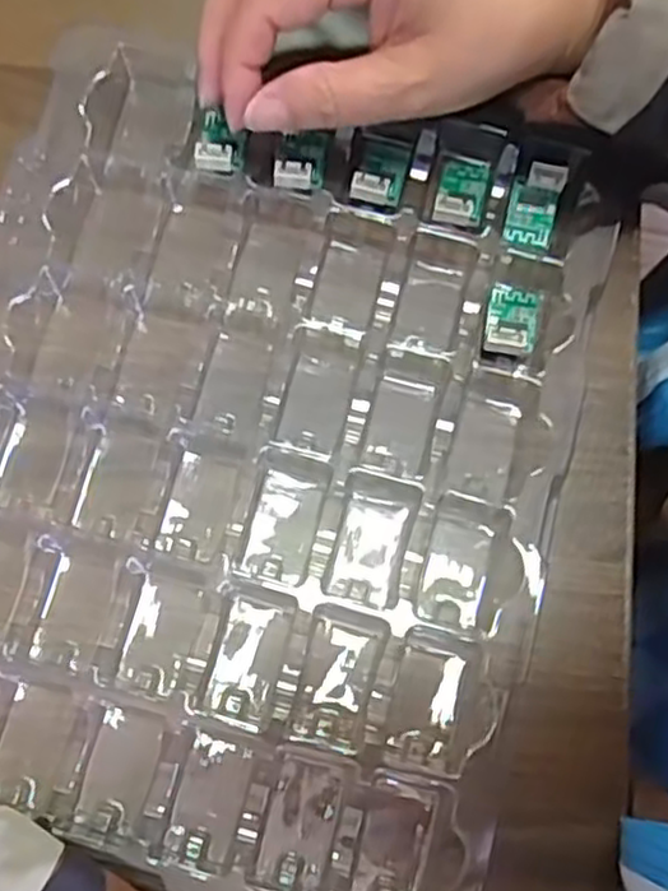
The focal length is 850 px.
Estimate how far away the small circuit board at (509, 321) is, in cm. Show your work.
Edge pixels: (518, 286), (504, 357)
Real size ≈ 2.5 cm
Size in the image = √((518 - 504)² + (357 - 286)²) = 72 px
Depth = focal length × real size / size in the image = 850 × 2.5 / 72 = 29.5 cm
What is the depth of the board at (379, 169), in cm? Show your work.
Edge pixels: (387, 139), (370, 207)
Real size ≈ 2.6 cm
Size in the image = √((387 - 370)² + (207 - 139)²) = 70 px
Depth = focal length × real size / size in the image = 850 × 2.6 / 70 = 31.6 cm
